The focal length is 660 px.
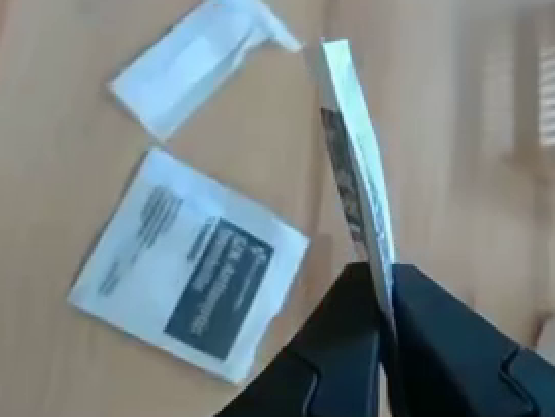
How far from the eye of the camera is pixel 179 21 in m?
0.204

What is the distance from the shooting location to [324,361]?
0.072m

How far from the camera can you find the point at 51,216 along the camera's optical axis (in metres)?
0.176

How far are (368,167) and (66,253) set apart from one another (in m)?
0.103

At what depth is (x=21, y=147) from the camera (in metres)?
0.175

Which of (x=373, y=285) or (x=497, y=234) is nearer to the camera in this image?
(x=373, y=285)

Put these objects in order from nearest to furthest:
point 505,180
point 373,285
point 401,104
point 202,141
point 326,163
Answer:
point 373,285 < point 202,141 < point 326,163 < point 401,104 < point 505,180

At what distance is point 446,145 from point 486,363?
191 millimetres

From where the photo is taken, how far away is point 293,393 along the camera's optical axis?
2.57 inches

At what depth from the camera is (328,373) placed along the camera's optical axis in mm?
69

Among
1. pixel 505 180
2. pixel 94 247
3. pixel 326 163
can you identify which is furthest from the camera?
pixel 505 180

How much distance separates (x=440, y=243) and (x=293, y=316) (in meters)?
0.069

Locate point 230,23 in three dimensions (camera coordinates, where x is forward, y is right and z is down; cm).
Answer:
(21.2, -1.5, -5.9)

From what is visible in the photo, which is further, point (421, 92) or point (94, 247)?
point (421, 92)

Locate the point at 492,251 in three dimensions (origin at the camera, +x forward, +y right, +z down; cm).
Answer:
(25.4, 8.5, 1.7)

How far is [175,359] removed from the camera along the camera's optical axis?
186 mm

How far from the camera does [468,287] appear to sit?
0.245 m

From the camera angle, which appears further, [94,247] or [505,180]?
[505,180]

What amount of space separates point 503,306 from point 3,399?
0.177m

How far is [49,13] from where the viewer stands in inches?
7.27

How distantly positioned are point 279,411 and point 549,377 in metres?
0.028

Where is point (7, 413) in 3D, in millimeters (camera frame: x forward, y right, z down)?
(164, -64, 49)

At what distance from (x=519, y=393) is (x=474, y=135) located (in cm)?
21.1
